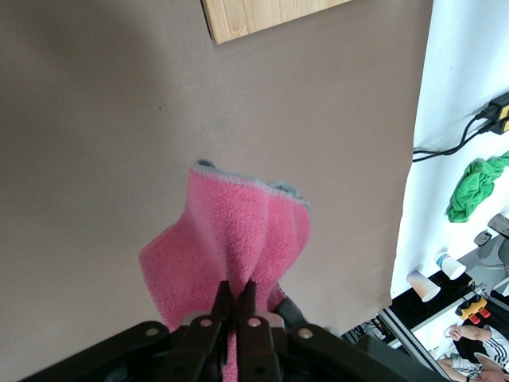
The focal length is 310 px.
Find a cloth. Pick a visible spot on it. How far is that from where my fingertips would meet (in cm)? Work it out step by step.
Where the fingertips would meet: at (237, 310), depth: about 16.4 cm
Cloth: at (241, 231), depth: about 14.9 cm
Forward = object depth - fingertip depth = 14.9 - 16.4 = -1.5 cm
Right of the fingertips: about 0.3 cm
Down from the fingertips: about -4.5 cm
Straight-line distance = sqrt(forward^2 + right^2 + down^2) = sqrt((-1.5)^2 + 0.3^2 + (-4.5)^2) = 4.8 cm
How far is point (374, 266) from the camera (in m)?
0.886
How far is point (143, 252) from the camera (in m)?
0.180
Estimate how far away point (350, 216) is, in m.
0.686
